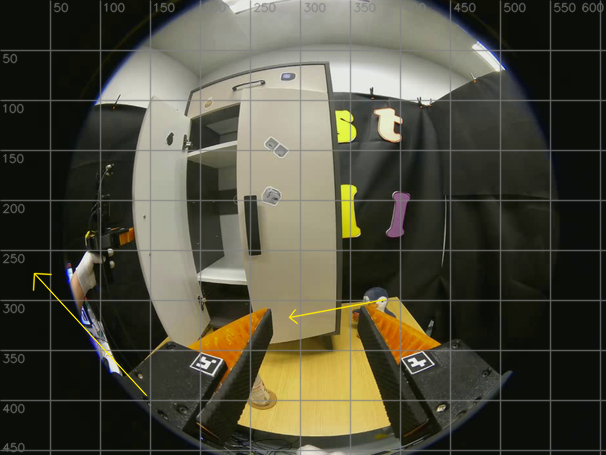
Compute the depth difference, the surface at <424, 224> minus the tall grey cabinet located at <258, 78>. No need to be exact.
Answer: 64 centimeters
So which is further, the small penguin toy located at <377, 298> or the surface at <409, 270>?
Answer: the surface at <409, 270>
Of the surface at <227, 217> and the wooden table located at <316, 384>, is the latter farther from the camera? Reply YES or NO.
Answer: NO
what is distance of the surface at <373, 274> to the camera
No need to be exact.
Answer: 115 centimeters
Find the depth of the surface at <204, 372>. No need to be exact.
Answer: 6 centimeters
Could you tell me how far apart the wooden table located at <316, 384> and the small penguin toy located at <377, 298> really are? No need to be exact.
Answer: 41 centimeters
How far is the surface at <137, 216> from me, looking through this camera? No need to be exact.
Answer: 40 centimeters
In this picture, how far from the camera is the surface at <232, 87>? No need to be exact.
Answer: 50 centimeters
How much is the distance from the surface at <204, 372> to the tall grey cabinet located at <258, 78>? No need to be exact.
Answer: 75 centimeters
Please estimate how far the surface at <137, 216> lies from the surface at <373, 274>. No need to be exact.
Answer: 118 centimeters
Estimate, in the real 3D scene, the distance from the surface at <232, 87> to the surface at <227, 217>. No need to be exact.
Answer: 60 centimeters
